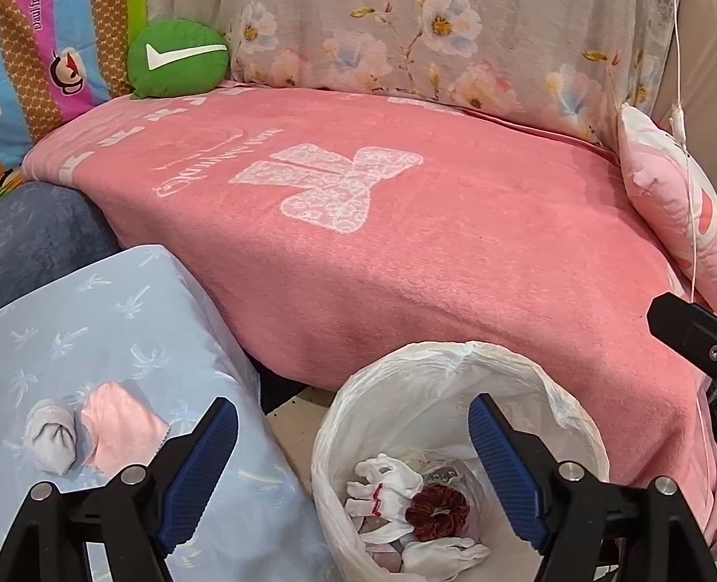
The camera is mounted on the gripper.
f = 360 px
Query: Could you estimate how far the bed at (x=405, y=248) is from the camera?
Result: 38.7 cm.
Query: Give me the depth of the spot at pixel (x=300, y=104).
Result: 79.2 cm.
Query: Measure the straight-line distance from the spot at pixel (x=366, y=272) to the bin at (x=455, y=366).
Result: 12.9 cm.
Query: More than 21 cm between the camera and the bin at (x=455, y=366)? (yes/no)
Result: Yes.
